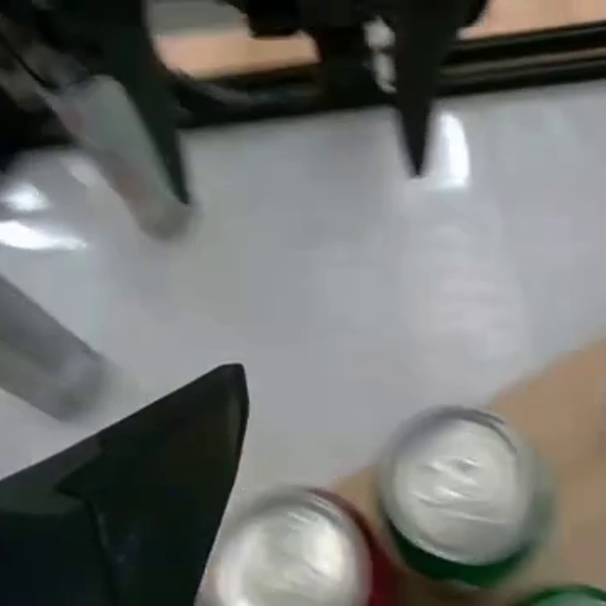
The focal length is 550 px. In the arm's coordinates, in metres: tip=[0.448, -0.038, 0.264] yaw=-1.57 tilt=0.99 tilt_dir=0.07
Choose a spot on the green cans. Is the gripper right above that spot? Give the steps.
Green cans: pixel (458, 490)
Where the gripper would land: (441, 525)
Offset right in the image ≈ 0.007 m
Offset up in the image ≈ 0.011 m
Image right, in the arm's axes = (cos(yaw), sin(yaw)) = (cos(-1.57), sin(-1.57)) = (0.001, -1.000)
Image up, in the arm's axes = (-sin(yaw), cos(yaw)) = (1.000, 0.001)
Move = offset right × image right + offset up × image up = 0.007 × (0.001, -1.000) + 0.011 × (1.000, 0.001) = (0.011, -0.007) m
New position = tip + move = (0.448, -0.038) + (0.011, -0.007) = (0.459, -0.045) m
Distance to move = √(0.011² + (-0.007)²) = 0.013 m
Lined up (within 0.02 m)? 0.013 < 0.02, so yes
